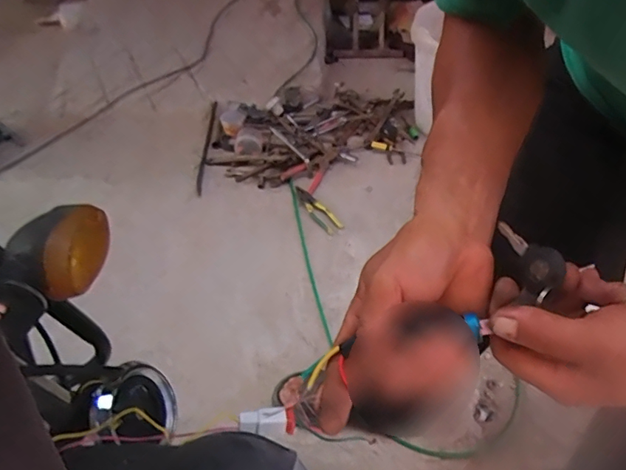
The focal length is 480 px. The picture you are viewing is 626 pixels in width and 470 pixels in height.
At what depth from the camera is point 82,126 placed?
1.987 m

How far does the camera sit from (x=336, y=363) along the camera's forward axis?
318 mm

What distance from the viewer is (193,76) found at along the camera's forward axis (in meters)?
2.136

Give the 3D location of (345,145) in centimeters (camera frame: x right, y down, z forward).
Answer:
(11.5, -30.7, 162.7)

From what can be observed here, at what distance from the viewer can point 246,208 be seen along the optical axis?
1.464 m

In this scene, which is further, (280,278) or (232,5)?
(232,5)

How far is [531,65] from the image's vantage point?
38.8 cm

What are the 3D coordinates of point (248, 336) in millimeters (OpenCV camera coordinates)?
(-154, 245, 1163)

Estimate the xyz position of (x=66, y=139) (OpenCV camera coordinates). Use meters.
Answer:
(-0.932, -0.364, 1.907)

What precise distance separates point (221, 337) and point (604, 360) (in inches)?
39.51

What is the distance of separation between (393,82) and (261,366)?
130.1 centimetres

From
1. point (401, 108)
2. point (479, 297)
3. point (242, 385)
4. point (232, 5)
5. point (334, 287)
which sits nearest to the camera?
point (479, 297)

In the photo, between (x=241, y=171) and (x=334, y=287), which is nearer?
(x=334, y=287)

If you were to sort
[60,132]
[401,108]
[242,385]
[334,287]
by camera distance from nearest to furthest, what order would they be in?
[242,385]
[334,287]
[401,108]
[60,132]

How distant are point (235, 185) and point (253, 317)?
1.667ft

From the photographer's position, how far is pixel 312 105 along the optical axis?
1854 millimetres

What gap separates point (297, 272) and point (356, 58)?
1.261m

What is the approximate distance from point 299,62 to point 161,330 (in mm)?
1330

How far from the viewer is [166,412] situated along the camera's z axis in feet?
1.305

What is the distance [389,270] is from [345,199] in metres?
1.131

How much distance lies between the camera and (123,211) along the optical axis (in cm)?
147.8

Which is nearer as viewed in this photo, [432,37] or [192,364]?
[192,364]

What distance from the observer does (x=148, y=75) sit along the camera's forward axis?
219.2 cm
